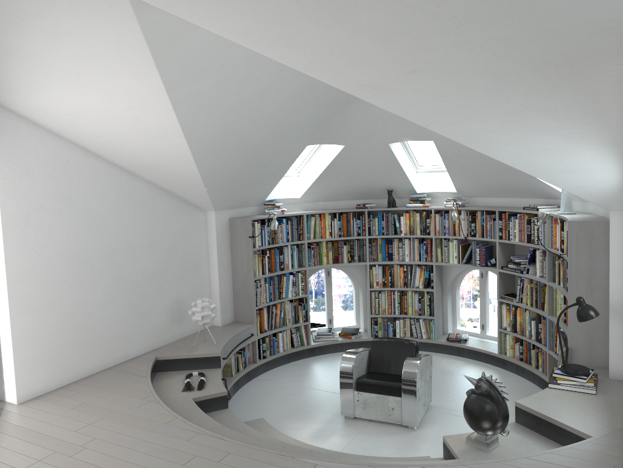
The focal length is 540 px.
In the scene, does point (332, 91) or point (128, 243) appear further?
point (128, 243)

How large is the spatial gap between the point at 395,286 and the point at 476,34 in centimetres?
545

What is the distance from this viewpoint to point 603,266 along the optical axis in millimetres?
4912

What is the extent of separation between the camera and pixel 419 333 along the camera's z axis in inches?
304

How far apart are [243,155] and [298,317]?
2865 millimetres

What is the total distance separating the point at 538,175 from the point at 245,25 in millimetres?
2543

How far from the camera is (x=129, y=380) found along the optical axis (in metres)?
5.15

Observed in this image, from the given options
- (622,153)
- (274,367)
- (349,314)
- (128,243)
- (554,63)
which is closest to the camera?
(554,63)

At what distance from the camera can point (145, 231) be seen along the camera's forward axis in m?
5.94

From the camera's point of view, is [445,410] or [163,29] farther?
[445,410]

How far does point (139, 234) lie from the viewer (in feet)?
19.3

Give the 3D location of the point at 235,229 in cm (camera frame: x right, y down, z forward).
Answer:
(-98, 15, 697)

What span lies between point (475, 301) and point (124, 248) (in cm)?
2497

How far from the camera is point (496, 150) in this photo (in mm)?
3854

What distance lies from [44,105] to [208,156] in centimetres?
147

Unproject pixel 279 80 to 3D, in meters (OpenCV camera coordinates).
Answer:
(-0.27, -1.17, 4.57)

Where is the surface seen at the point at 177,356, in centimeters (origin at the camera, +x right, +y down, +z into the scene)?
(-144, 149, 583)

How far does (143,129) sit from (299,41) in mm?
2101

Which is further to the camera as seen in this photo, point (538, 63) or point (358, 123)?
point (358, 123)

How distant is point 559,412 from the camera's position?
13.5ft

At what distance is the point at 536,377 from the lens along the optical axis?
634cm

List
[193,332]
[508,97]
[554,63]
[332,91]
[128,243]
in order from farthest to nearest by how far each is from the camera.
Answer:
[193,332]
[128,243]
[332,91]
[508,97]
[554,63]

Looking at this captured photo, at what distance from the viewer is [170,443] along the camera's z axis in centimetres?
389
